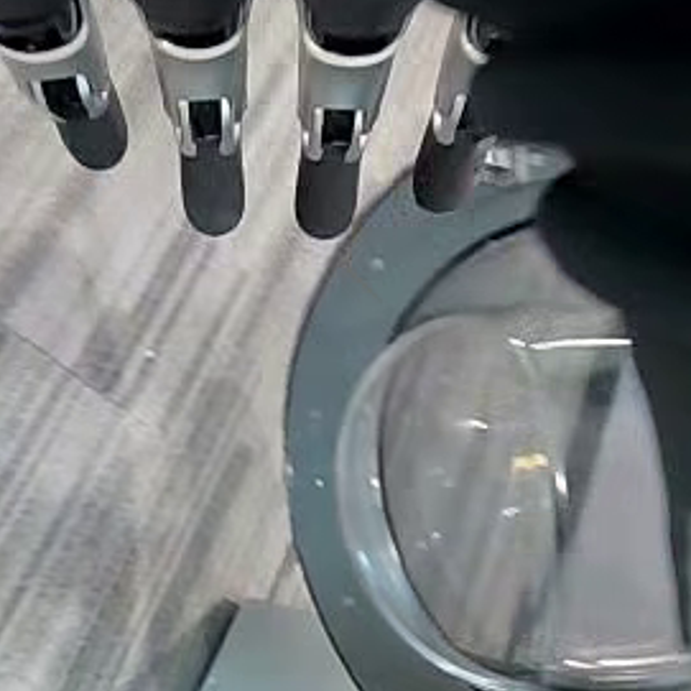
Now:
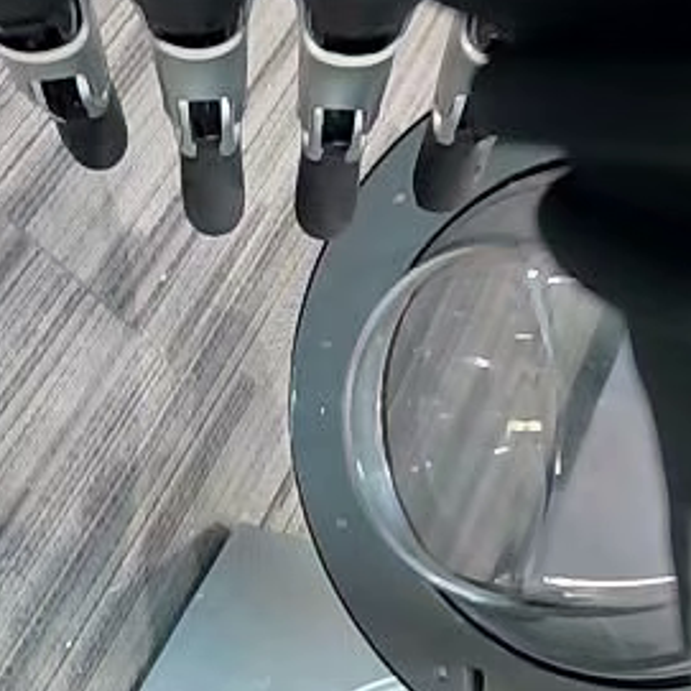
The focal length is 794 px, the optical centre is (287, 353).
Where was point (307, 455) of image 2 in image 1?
[306, 531]
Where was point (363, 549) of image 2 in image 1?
[373, 629]
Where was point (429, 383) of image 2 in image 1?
[426, 451]
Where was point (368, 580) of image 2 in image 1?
[382, 661]
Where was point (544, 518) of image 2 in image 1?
[557, 586]
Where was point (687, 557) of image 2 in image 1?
on the gripper
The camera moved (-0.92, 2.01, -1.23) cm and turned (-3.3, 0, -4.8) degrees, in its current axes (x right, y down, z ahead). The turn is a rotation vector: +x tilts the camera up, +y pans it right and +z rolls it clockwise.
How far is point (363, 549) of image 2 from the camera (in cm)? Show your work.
Same point in image 1: (373, 629)
Lens distortion: small
With the camera's turn undone = (373, 629) rotated by (3.3, 0, 4.8) degrees = (350, 585)
Shift in y = 585 - 549 = 36 px
Pixels from centre = 585 - 353 = 232 px
Depth = (focal length * move down - pixels from centre * move ahead) / shift = (794 * 2.01 - 232 * (-1.23)) / 36 = (1595.94 - (-285.36)) / 36 = 1881.3 / 36 = 52.3 cm
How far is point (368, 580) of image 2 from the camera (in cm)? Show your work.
Same point in image 1: (382, 661)
Lens distortion: small
With the camera's turn undone = (382, 661) rotated by (3.3, 0, 4.8) degrees = (356, 616)
Shift in y = 616 - 580 = 36 px
Pixels from centre = 616 - 353 = 263 px
Depth = (focal length * move down - pixels from centre * move ahead) / shift = (794 * 2.01 - 263 * (-1.23)) / 36 = (1595.94 - (-323.49)) / 36 = 1919.43 / 36 = 53.3 cm
